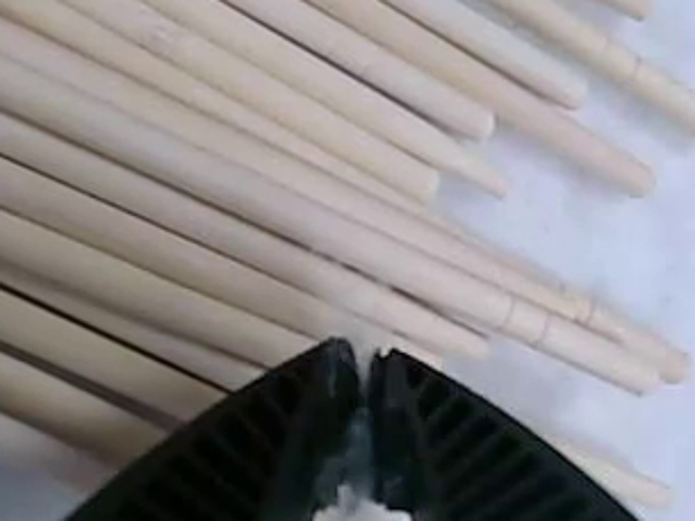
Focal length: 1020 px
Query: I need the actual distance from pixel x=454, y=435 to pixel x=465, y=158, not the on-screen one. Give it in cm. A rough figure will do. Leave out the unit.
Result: 6
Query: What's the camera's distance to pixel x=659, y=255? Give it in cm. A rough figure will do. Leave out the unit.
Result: 18
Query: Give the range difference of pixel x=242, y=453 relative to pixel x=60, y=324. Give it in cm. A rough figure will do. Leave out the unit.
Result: -3
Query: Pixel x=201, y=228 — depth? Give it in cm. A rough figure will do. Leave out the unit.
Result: 15
